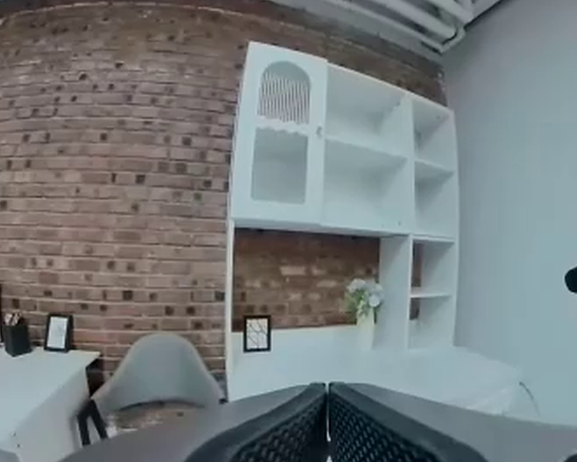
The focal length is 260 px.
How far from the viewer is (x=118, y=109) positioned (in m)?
1.025

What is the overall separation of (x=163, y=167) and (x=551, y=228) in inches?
69.36

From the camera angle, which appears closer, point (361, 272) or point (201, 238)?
point (201, 238)

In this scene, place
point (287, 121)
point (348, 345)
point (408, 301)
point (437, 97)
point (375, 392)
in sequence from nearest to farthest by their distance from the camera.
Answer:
1. point (375, 392)
2. point (287, 121)
3. point (408, 301)
4. point (348, 345)
5. point (437, 97)

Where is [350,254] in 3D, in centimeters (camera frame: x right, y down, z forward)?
(30.1, 11.3, 125.7)

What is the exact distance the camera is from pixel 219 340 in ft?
3.487

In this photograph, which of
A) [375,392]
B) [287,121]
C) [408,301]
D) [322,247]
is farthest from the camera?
[322,247]

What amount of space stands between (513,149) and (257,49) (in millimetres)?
1327

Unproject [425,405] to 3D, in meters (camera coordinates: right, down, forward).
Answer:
(0.047, 0.061, 0.073)

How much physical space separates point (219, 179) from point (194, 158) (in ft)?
0.451

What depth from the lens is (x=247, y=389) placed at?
690mm

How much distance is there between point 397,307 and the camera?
3.385 ft

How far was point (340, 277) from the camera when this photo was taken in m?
1.232

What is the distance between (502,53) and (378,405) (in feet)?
6.445

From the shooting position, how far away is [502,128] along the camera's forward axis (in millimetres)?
1162

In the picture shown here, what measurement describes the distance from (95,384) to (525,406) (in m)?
2.002

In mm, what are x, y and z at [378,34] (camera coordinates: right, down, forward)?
(529, -1266, 1435)

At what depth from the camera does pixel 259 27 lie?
122.6 centimetres

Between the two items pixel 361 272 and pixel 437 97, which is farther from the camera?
pixel 437 97

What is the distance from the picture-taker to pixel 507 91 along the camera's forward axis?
3.671 feet

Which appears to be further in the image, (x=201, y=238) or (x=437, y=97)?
(x=437, y=97)

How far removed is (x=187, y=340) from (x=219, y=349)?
13.8cm

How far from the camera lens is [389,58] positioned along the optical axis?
1440 millimetres
